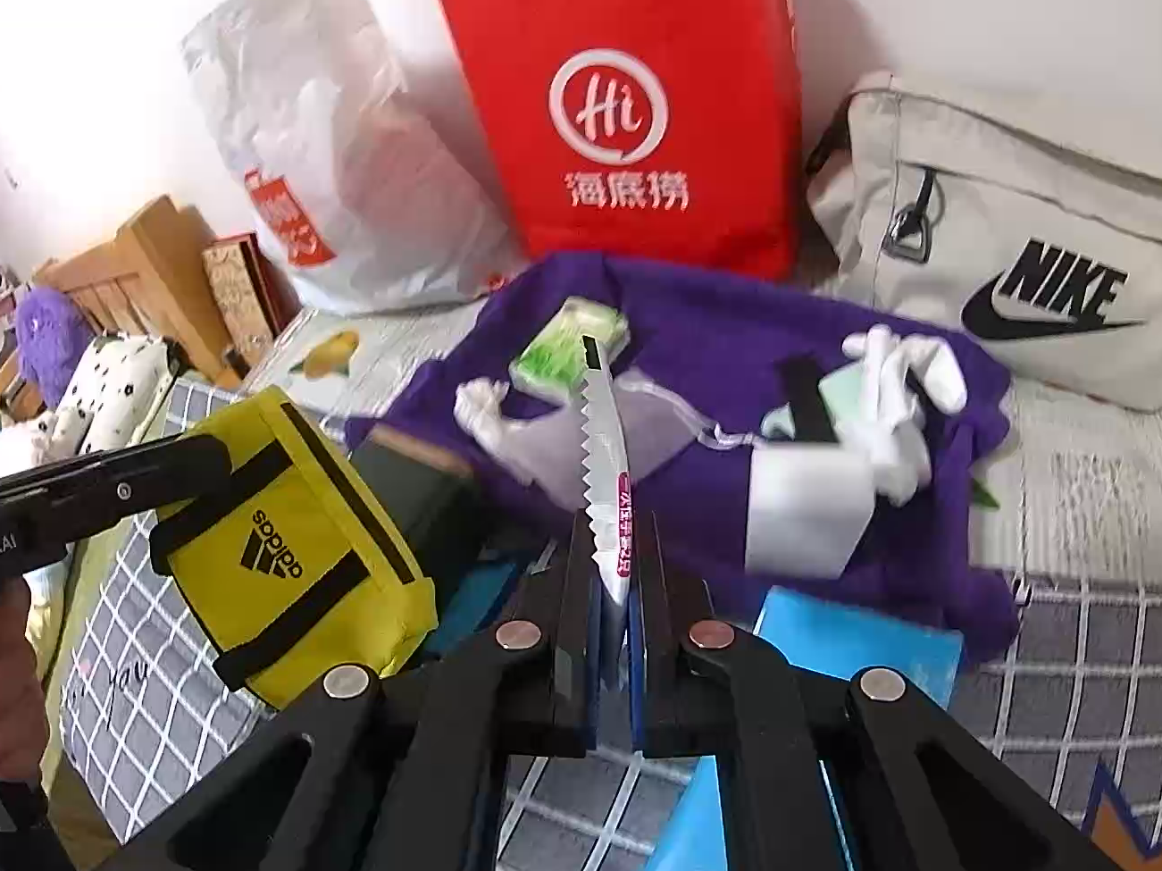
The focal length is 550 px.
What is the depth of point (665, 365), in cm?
37.5
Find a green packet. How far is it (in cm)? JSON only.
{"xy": [549, 368], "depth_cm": 36.0}
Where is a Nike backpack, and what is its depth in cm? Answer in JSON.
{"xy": [1001, 219], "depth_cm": 26.7}
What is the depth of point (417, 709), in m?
0.064
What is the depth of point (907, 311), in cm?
32.6
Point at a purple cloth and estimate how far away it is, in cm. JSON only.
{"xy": [714, 336], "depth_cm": 38.6}
